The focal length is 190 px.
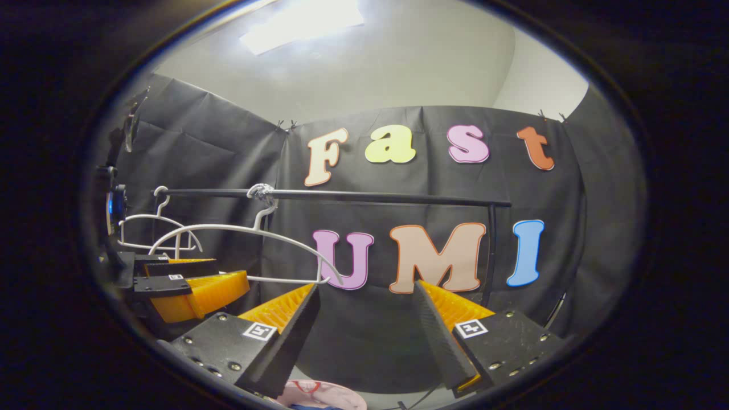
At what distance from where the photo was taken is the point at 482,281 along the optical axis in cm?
51.0

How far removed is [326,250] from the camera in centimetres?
76.2

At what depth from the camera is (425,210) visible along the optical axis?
2.135 feet

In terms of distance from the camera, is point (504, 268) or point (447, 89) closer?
point (504, 268)

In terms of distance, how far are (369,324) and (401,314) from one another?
14.5 cm

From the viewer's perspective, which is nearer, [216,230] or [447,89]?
[216,230]

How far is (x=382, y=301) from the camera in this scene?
622 mm

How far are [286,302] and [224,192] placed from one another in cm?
30.9

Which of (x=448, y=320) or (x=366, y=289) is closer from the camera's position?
(x=448, y=320)

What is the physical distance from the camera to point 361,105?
1.00 m

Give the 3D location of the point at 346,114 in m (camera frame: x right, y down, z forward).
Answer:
(-0.123, -0.708, 1.026)

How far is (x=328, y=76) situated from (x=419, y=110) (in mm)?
812

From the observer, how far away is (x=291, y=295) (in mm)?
119

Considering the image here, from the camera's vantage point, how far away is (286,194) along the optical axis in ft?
0.97

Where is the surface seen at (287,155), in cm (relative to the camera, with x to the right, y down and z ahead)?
(-50.0, -39.6, 103.4)

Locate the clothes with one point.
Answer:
(319, 395)

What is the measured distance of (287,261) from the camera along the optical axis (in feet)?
2.65

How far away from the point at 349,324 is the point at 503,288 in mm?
646
